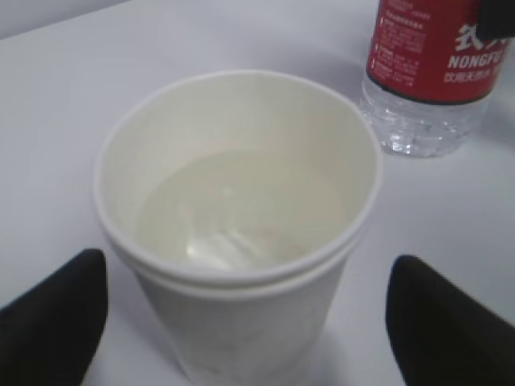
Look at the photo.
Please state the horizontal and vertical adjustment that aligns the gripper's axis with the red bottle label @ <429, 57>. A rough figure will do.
8 cm to the right and 4 cm up
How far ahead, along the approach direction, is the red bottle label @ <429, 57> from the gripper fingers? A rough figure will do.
10 cm
